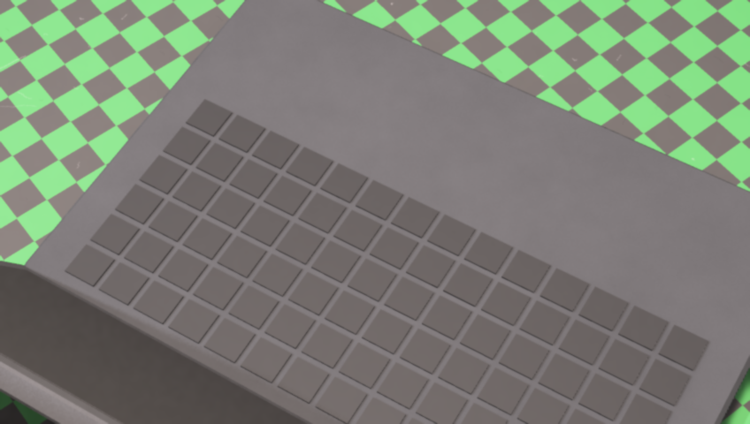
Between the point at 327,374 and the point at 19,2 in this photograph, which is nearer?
the point at 327,374

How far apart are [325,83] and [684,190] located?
17.9 centimetres

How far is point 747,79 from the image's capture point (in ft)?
2.360

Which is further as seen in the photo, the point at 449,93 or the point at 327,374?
the point at 449,93

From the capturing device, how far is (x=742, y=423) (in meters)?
0.620

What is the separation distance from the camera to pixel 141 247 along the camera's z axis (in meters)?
0.662

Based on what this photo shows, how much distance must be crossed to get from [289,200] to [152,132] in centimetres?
7.9

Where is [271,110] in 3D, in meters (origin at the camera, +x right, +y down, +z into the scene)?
(-0.050, -0.049, 0.702)

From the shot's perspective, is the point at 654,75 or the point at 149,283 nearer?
the point at 149,283

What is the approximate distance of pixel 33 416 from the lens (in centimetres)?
63.2

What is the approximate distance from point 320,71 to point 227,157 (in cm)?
6.6

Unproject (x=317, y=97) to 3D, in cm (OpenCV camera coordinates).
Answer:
(-2.8, -5.5, 70.6)

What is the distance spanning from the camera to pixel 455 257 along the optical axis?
0.655 meters

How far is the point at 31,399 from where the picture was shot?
0.446 metres

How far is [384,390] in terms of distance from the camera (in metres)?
0.619

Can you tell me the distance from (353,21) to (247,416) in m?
0.250

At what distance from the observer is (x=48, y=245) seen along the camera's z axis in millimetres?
665
